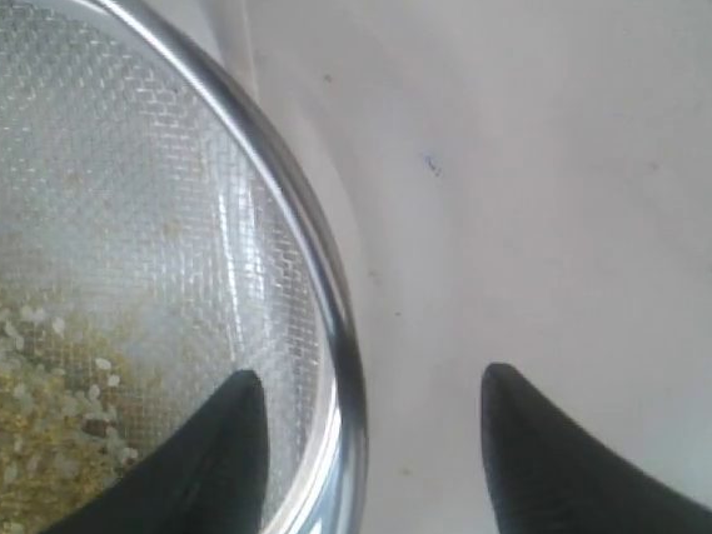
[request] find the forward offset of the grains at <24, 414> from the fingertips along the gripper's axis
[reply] 4.4 centimeters.
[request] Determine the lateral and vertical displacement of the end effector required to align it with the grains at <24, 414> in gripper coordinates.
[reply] 9.3 centimeters to the left, then 2.7 centimeters down.
